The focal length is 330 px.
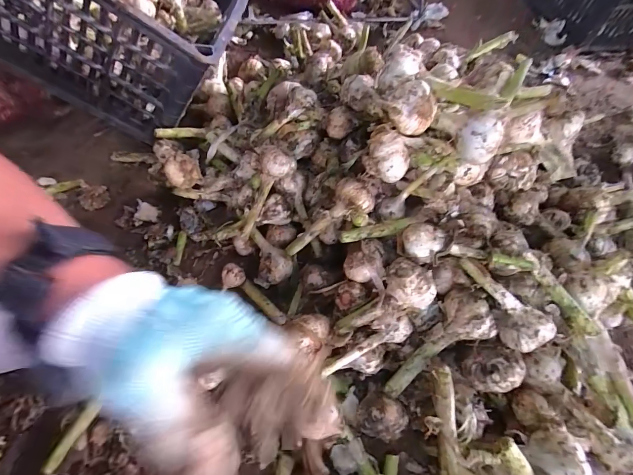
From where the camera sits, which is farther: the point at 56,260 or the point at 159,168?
the point at 159,168

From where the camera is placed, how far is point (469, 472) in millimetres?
303

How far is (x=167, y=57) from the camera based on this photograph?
0.43 metres

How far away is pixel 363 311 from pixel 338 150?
22.6cm

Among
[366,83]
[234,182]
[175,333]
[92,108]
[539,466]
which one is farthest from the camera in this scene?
[92,108]

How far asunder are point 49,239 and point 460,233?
1.140ft

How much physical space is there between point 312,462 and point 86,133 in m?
0.63

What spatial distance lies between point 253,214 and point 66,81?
363 millimetres

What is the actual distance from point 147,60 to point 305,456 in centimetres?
53.1

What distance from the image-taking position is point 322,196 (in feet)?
1.38

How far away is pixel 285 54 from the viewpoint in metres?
0.73

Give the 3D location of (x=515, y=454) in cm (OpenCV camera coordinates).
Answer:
(16.8, 18.4, 27.7)

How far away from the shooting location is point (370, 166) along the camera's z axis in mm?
350

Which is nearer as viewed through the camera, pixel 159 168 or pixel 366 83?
pixel 366 83

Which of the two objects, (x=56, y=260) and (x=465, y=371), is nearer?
(x=56, y=260)

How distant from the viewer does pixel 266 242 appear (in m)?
0.44

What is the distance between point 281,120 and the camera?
17.29 inches

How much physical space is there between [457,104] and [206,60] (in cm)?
31.5

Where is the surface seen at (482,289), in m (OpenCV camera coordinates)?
(0.173, 0.054, 0.341)

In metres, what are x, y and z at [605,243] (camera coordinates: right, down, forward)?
(0.386, 0.008, 0.437)

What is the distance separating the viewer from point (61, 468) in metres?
0.34

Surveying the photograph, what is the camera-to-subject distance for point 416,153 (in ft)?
1.09

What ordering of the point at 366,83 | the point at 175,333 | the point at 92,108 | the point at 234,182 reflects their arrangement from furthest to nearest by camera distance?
the point at 92,108 → the point at 234,182 → the point at 366,83 → the point at 175,333
